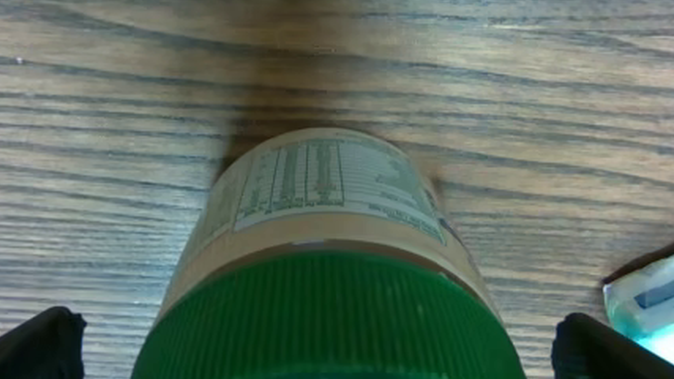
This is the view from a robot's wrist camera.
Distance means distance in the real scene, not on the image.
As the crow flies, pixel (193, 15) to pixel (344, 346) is 9.1 cm.
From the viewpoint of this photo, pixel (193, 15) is 12.1 cm away.
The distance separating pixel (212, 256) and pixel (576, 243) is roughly 11.3 cm.
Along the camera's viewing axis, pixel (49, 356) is 8.5 cm out.
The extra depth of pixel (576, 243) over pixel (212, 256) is 6.4 cm.
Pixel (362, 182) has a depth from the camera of 10.4 cm.
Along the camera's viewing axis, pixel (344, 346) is 6.5 cm out.
